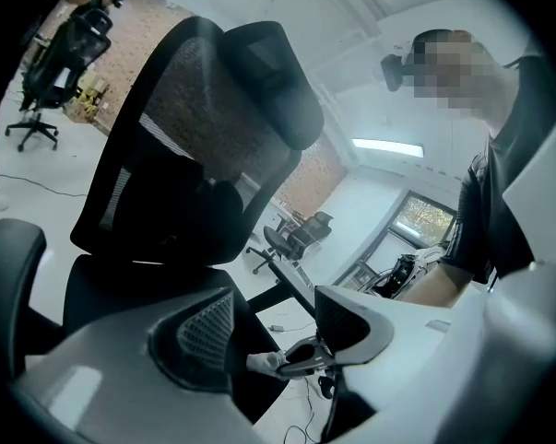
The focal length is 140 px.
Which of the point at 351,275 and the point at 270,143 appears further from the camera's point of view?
the point at 351,275

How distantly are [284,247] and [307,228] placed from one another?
570 millimetres

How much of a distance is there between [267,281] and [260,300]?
1372mm

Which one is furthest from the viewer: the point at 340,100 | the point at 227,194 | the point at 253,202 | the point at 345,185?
the point at 345,185

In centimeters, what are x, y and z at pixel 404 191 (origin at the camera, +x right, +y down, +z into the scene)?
(232.4, -56.9, 202.4)

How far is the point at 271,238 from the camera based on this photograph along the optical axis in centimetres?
170.5

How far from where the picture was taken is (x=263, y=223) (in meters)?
2.297

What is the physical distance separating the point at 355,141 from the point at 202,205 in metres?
2.664

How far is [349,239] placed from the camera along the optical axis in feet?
7.701

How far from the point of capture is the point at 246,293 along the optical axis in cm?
131.1

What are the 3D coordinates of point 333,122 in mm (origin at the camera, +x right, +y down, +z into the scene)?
(1099, -1966, 2318)

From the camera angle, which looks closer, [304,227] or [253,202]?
[253,202]

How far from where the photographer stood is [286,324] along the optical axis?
48.87 inches

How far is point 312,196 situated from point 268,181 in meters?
2.753

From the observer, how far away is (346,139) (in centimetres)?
248.4

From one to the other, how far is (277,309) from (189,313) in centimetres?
159.3

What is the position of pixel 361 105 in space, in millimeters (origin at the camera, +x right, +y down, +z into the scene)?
(1277, -1771, 1556)

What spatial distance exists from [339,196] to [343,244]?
1157 mm

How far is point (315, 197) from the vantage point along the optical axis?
10.183ft

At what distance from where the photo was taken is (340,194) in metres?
2.975

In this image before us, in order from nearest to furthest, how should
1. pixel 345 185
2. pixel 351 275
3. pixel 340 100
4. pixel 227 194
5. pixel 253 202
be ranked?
1. pixel 227 194
2. pixel 253 202
3. pixel 340 100
4. pixel 351 275
5. pixel 345 185

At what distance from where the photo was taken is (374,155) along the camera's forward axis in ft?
7.666

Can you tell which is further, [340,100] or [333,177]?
[333,177]
